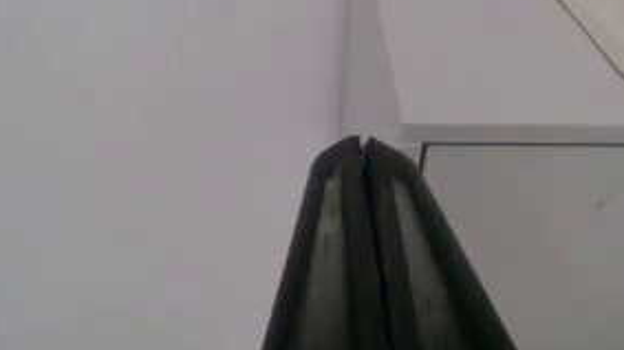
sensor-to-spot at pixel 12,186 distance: 59.3 centimeters
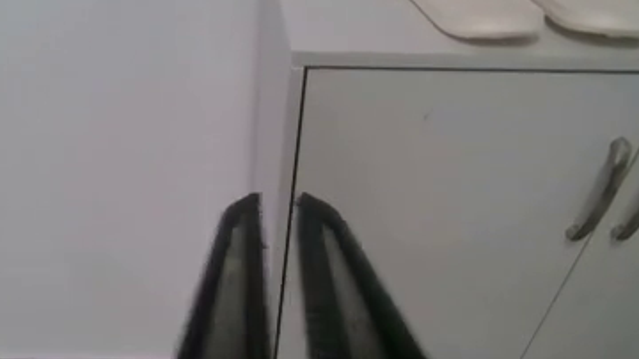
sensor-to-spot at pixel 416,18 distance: 38.8 centimeters
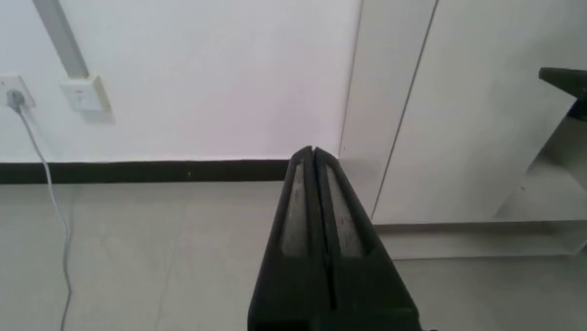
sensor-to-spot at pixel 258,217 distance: 68.8 centimeters
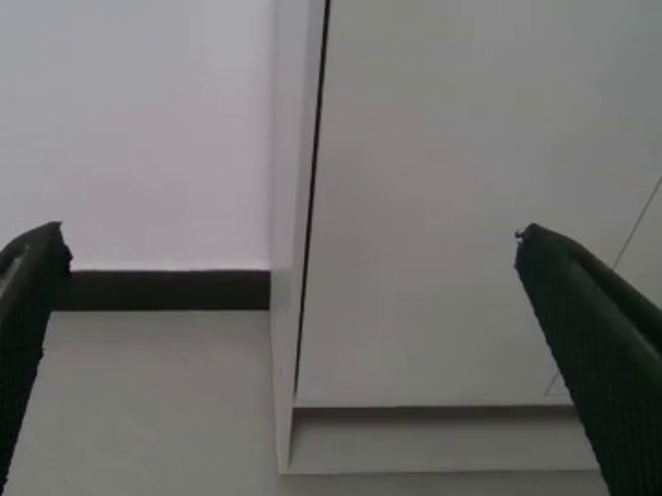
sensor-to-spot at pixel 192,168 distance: 60.9 centimeters
